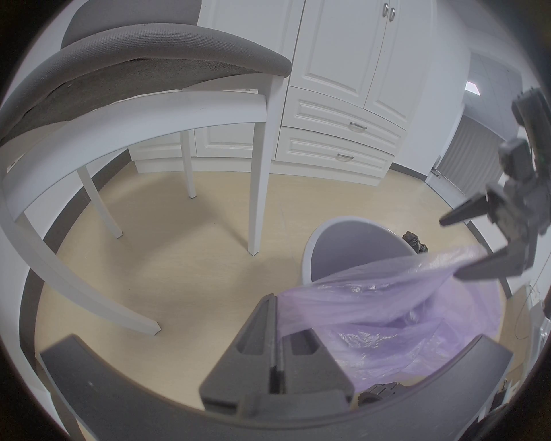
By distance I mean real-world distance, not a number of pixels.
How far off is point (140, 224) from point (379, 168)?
4.296 feet

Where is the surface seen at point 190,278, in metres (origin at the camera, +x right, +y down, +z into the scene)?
(-0.223, 0.151, 0.343)

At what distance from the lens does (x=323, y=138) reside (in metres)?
0.68

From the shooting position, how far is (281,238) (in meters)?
0.49

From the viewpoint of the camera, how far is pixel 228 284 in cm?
35.3

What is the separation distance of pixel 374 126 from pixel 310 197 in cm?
55.1

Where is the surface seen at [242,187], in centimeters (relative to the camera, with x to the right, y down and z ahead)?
(-15.4, -15.5, 67.2)

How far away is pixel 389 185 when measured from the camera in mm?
1068

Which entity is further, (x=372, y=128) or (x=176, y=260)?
(x=372, y=128)

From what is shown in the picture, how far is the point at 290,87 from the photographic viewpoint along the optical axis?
19.42 inches

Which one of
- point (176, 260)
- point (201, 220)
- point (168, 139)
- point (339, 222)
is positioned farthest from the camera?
point (168, 139)

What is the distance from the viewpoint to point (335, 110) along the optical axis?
0.57 meters

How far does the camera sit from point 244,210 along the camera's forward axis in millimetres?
562

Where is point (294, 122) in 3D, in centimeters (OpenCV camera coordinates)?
(8.8, -45.7, 60.8)

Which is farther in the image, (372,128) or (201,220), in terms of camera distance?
(372,128)

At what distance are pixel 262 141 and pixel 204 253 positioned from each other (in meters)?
0.34

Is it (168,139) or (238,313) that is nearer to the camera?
(238,313)

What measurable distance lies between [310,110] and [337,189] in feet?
1.46

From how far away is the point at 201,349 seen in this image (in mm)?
233

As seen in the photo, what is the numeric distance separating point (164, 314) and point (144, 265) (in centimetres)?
16.3

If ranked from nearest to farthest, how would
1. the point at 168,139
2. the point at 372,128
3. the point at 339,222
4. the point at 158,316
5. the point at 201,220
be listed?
1. the point at 339,222
2. the point at 158,316
3. the point at 201,220
4. the point at 168,139
5. the point at 372,128

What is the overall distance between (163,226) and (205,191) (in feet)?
0.79

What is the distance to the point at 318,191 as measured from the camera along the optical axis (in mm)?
750
